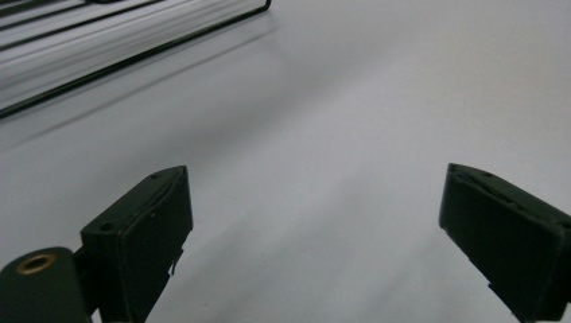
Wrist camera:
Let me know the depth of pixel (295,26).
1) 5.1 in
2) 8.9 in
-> 2)
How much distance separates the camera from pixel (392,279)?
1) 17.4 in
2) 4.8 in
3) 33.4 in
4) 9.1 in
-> 2)
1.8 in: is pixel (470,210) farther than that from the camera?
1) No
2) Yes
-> 2)
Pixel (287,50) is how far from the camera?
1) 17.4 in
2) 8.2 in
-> 2)
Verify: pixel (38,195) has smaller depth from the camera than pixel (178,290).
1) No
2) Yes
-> 1)
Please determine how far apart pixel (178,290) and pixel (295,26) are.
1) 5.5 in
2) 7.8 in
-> 2)
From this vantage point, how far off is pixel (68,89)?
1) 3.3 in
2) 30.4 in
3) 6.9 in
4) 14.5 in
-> 3)
